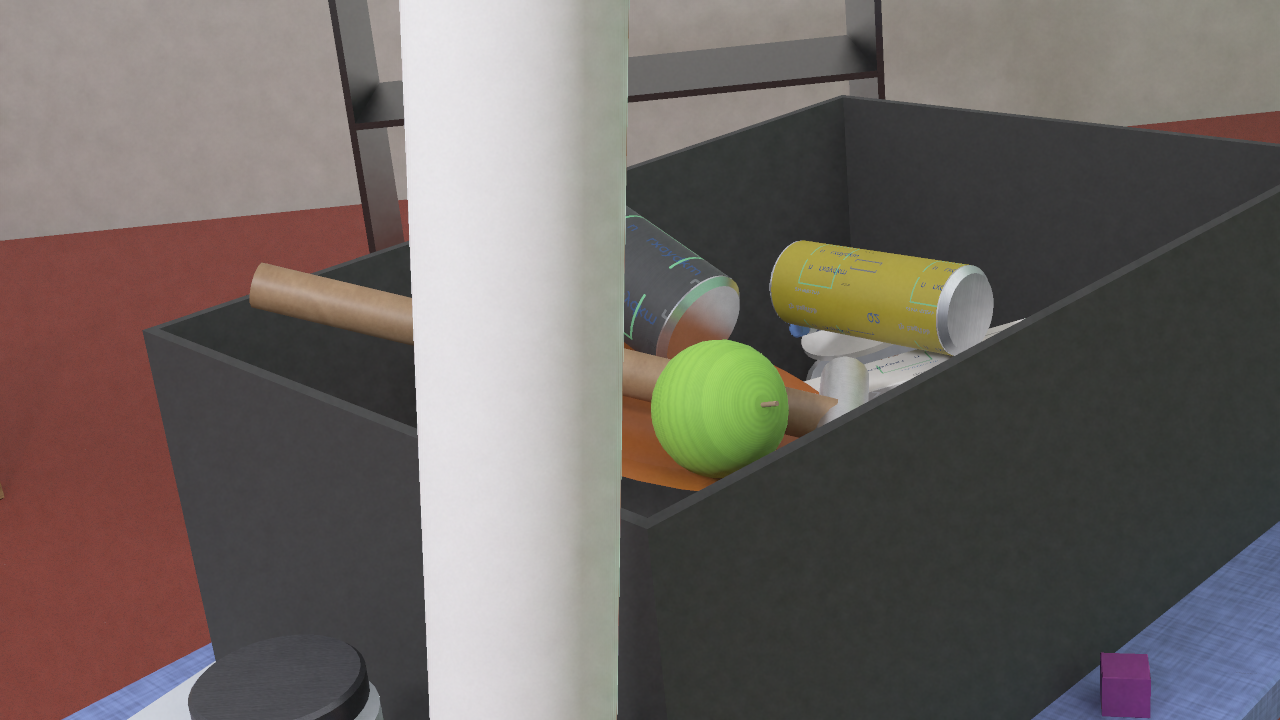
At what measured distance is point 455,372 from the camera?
18.86 inches

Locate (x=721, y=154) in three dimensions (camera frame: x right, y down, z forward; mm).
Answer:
(59, -148, 1173)

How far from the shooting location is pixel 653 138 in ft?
14.020

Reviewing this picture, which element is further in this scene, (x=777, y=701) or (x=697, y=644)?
(x=777, y=701)

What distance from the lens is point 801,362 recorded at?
4.214 ft

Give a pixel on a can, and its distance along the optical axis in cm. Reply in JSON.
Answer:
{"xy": [882, 296], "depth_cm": 94.1}

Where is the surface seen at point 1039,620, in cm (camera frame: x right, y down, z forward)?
(20.5, 13.4, 83.4)

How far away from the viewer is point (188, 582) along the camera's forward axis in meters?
2.394

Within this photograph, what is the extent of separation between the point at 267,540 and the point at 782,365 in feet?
1.707

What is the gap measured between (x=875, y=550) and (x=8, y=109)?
3.953 meters

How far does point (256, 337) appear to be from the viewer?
3.066 ft

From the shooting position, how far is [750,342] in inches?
48.70

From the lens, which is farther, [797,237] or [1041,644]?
[797,237]

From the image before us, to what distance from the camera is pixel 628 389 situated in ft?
2.779

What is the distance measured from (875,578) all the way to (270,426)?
0.311 meters

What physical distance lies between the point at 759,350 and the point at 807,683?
56.2 centimetres

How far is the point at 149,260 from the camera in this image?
4.006 m

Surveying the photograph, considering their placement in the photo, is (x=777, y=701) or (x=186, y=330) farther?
(x=186, y=330)
